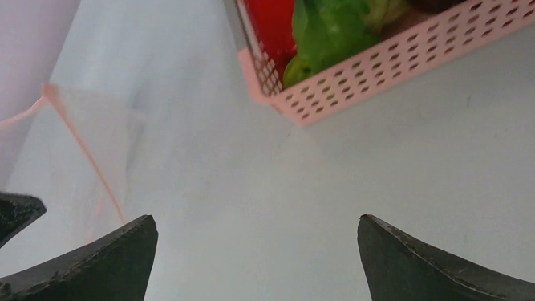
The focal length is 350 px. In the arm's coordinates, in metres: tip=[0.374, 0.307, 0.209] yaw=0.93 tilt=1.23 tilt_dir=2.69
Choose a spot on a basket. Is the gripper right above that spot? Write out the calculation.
Basket: at (504, 9)
Spot straight below the gripper: (355, 257)
Offset right in the image: about 0.136 m
Offset up in the image: about 0.170 m
Image right, in the arm's axes = (cos(yaw), sin(yaw)) = (cos(0.93), sin(0.93)) = (0.598, 0.802)
Image up, in the arm's axes = (-sin(yaw), cos(yaw)) = (-0.802, 0.598)
Move = offset right * image right + offset up * image up = 0.136 * (0.598, 0.802) + 0.170 * (-0.802, 0.598) = (-0.055, 0.211) m
Target = tip + move = (0.374, 0.307) + (-0.055, 0.211) = (0.319, 0.518) m
Distance to move = sqrt((-0.055)^2 + 0.211^2) = 0.218 m
Lined up (within 0.02 m)? 0.218 >= 0.02, so no
